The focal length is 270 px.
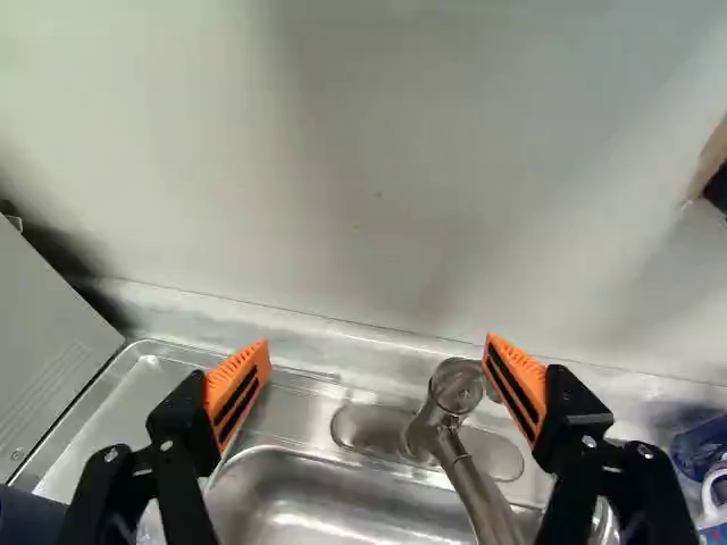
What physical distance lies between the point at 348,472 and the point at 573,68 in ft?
1.526

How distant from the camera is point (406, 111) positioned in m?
0.199

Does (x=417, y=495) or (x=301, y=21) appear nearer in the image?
(x=301, y=21)

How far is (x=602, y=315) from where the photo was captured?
0.302 meters

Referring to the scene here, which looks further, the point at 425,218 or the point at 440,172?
the point at 425,218

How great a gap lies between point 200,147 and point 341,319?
257 millimetres

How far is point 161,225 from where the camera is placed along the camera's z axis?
327 millimetres

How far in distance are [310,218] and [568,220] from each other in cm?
23.9

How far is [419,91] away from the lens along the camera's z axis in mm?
188

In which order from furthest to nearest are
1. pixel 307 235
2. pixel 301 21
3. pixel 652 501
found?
pixel 307 235
pixel 301 21
pixel 652 501

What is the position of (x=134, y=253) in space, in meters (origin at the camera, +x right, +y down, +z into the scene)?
(-0.334, -0.042, 0.376)

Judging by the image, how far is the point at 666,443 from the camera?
1.217ft

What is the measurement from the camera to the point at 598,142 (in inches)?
7.47

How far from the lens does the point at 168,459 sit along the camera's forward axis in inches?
3.85

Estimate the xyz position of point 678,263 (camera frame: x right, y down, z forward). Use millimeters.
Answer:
(281, -19, 242)

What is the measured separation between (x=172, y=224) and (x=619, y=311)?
522mm

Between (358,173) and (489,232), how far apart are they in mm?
132

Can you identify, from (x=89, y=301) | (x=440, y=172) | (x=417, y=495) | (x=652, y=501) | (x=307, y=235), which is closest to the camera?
(x=652, y=501)

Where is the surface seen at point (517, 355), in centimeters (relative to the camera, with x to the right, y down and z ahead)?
(8.0, 4.0, 15.0)

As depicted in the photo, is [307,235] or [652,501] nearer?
[652,501]

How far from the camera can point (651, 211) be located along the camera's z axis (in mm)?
215

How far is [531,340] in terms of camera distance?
0.354 m

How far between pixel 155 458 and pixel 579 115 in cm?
29.7
